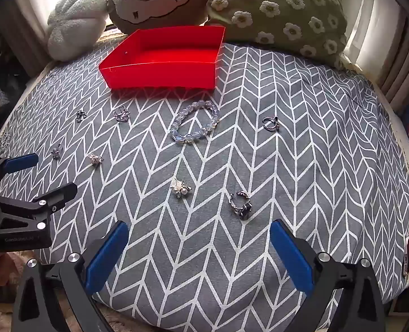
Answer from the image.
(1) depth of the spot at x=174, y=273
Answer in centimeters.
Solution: 14.5 centimeters
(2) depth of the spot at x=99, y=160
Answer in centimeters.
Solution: 20.0 centimeters
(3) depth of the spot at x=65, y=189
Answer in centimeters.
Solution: 12.5 centimeters
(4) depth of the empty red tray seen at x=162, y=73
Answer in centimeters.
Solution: 23.5 centimeters
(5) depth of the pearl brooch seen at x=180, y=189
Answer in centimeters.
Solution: 17.8 centimeters
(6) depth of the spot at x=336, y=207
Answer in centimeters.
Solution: 16.7 centimeters
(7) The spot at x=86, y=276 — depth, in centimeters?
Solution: 5.1 centimeters
